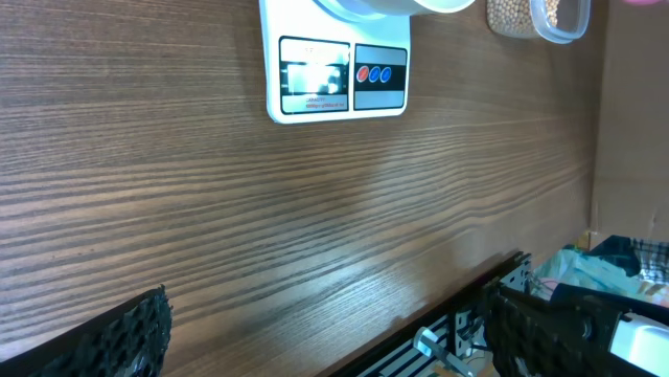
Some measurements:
Give me the fingertip distance to the white square scale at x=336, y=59. It measures 22.5 cm.
